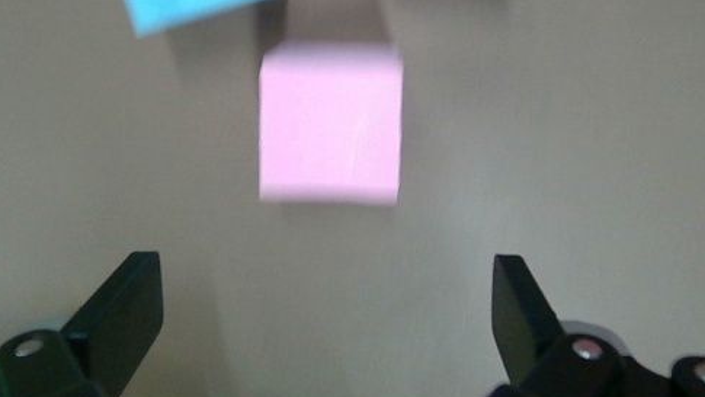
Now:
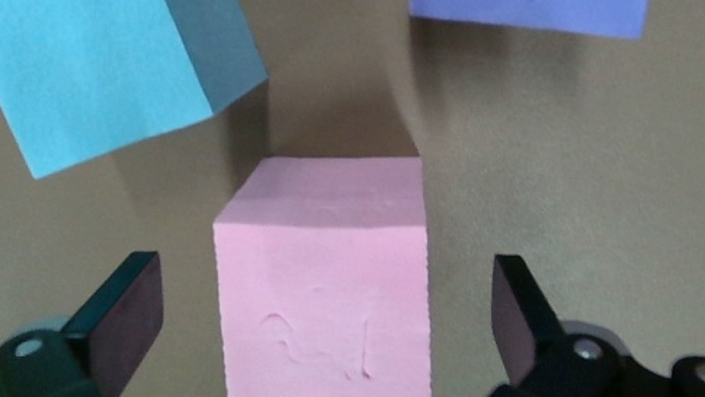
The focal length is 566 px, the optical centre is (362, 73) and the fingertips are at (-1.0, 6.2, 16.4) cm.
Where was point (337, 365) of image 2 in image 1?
[338, 159]
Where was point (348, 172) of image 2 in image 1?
[345, 47]
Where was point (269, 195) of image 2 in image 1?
[294, 54]
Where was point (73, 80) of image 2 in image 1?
out of view
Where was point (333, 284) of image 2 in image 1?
[339, 104]
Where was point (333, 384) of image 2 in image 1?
[334, 172]
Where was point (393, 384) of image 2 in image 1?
[374, 172]
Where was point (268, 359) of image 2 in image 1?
[292, 154]
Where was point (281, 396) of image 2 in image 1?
[299, 179]
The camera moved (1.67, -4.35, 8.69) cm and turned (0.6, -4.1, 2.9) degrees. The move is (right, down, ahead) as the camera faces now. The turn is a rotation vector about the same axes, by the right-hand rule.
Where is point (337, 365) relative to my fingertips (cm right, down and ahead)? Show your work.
In image 1: (338, 159)
Lens distortion: small
With the camera's turn undone = (338, 159) rotated by (-0.6, 4.1, -2.9) degrees = (383, 165)
Disparity in y = 165 - 365 = -200 px
Pixels from centre = 165 - 73 = 92 px
Depth = (focal length * move down - pixels from centre * move ahead) / disparity = (566 * (-4.35) - 92 * 8.69) / (-200) = (-2462.1 - 799.48) / (-200) = -3261.58 / (-200) = 16.3 cm
Right of the camera = (x - centre x) * depth / focal length = (337 - 362) * 16.3 / 566 = -0.7 cm
Down from the camera = (y - centre y) * depth / focal length = (365 - 73) * 16.3 / 566 = 8.4 cm
From the fingertips = (right, down, depth) - fingertips = (-0.7, 8.4, 16.3) - (-1.0, 6.2, 16.4) = (0.3, 2.2, -0.1) cm
Would closing now pinch that exact spot? no
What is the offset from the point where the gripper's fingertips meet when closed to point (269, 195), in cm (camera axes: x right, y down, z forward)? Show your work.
In image 1: (294, 54)
Lens distortion: small
With the camera's turn undone = (294, 54) rotated by (-0.6, 4.1, -2.9) degrees = (334, 62)
Disparity in y = 62 - 195 = -133 px
Pixels from centre = 62 - 73 = -11 px
Depth = (focal length * move down - pixels from centre * move ahead) / disparity = (566 * (-4.35) - (-11) * 8.69) / (-133) = (-2462.1 - (-95.59)) / (-133) = -2366.51 / (-133) = 17.8 cm
Right of the camera = (x - centre x) * depth / focal length = (269 - 362) * 17.8 / 566 = -2.9 cm
Down from the camera = (y - centre y) * depth / focal length = (195 - 73) * 17.8 / 566 = 3.8 cm
From the fingertips = (right, down, depth) - fingertips = (-2.9, 3.8, 17.8) - (-1.0, 6.2, 16.4) = (-1.9, -2.4, 1.4) cm
Would closing now pinch that exact spot? no
